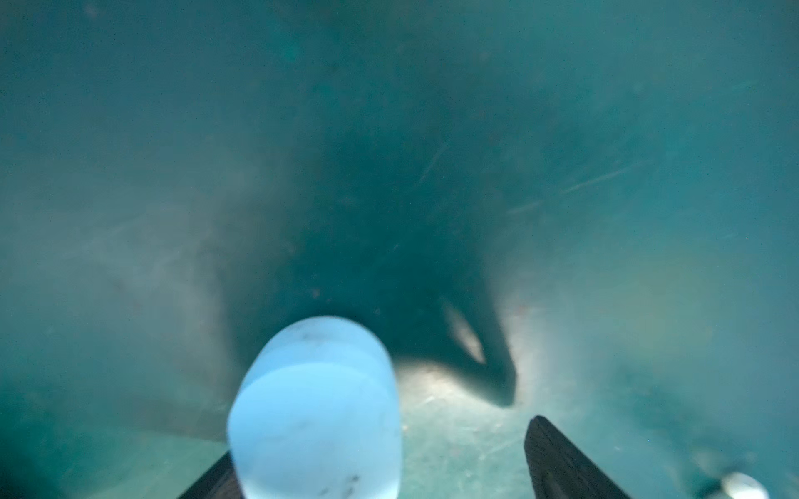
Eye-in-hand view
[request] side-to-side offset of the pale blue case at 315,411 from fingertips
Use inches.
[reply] 0.6 to the left
